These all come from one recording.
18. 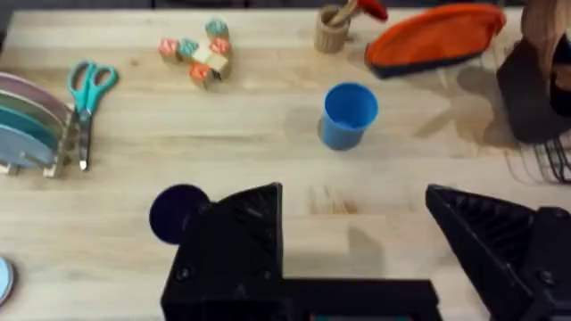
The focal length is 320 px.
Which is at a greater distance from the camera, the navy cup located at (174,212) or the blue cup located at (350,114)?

the blue cup

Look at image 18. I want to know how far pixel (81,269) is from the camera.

18.5 inches

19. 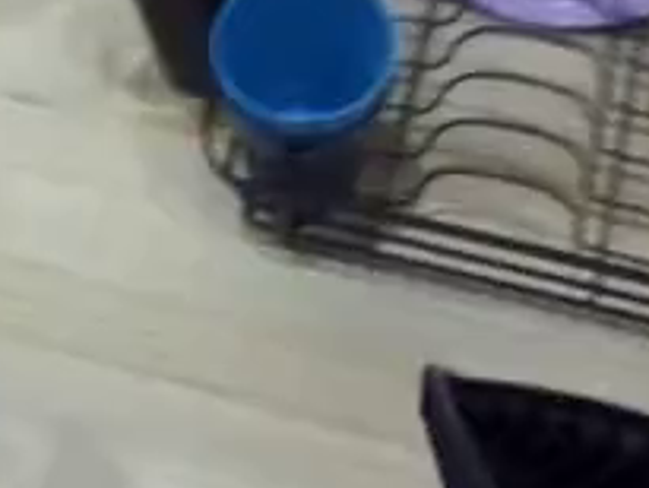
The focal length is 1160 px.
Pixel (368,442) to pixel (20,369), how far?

7.0 inches

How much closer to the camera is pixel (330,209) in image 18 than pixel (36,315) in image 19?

3.2 inches

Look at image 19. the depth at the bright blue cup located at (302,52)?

21.4 inches

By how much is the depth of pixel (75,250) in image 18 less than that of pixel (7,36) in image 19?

6.6 inches

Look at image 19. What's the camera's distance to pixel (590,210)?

24.3 inches

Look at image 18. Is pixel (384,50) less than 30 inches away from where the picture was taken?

yes

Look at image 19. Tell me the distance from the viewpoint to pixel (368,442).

22.3 inches

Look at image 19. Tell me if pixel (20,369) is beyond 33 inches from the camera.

no

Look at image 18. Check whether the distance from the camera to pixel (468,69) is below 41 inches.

yes

